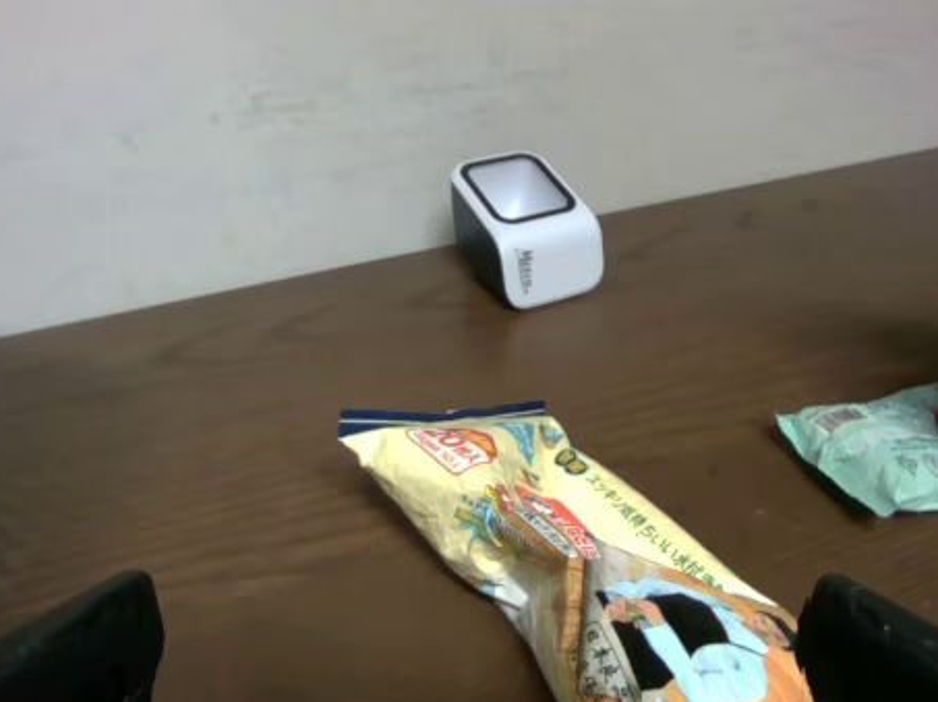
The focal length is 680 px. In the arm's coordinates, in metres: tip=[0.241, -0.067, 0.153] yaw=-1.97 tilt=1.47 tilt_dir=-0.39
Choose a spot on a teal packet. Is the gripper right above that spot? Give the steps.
Teal packet: pixel (876, 446)
Spot straight below the gripper: below the picture
Gap right in the picture ≈ 0.192 m
Gap up in the picture ≈ 0.200 m
Picture right, in the arm's axes = (cos(yaw), sin(yaw)) = (cos(-1.97), sin(-1.97)) = (-0.389, -0.921)
Picture up, in the arm's axes = (-sin(yaw), cos(yaw)) = (0.921, -0.389)
Move = gap right × picture right + gap up × picture up = 0.192 × (-0.389, -0.921) + 0.200 × (0.921, -0.389) = (0.110, -0.255) m
New position = tip + move = (0.241, -0.067) + (0.110, -0.255) = (0.351, -0.322) m
Length of the move = √(0.110² + (-0.255)²) = 0.278 m
Lined up (within 0.02 m)? 0.278 ≥ 0.02, so no
